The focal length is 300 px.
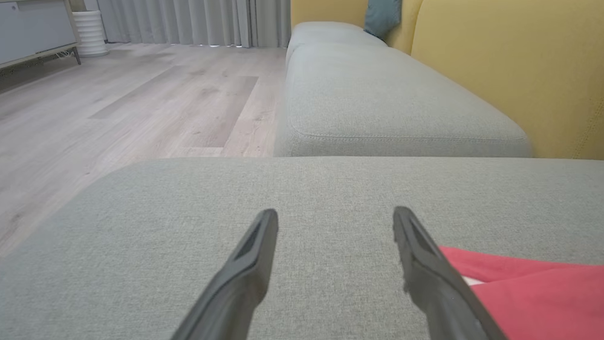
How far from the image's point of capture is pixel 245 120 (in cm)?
154.4

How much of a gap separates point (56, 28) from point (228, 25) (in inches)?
62.29

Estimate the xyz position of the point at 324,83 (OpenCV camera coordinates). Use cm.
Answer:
(6.0, -22.5, 79.2)

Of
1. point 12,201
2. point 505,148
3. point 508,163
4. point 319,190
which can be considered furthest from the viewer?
point 12,201

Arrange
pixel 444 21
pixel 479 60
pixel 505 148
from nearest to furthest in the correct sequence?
pixel 505 148 < pixel 479 60 < pixel 444 21

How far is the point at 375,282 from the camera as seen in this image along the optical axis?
21.9 cm

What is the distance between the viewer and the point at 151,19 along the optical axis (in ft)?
11.281

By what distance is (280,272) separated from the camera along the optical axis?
232 mm

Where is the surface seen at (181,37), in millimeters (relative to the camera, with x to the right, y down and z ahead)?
(-1326, -1471, 3518)

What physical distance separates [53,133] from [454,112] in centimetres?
163.2

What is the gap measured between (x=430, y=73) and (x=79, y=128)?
1.522 meters

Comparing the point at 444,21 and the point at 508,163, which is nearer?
the point at 508,163

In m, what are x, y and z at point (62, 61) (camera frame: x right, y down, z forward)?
(-2.010, -0.912, 2.691)

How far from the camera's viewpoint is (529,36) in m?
0.672

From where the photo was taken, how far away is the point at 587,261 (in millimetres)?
221

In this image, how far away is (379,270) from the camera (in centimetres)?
22.8

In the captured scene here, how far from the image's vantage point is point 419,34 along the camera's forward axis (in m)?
1.383

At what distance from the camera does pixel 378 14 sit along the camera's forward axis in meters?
1.731

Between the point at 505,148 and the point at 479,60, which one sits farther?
the point at 479,60

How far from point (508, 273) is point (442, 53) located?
3.726 feet

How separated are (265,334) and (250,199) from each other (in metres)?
0.157

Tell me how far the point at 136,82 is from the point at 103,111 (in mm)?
567
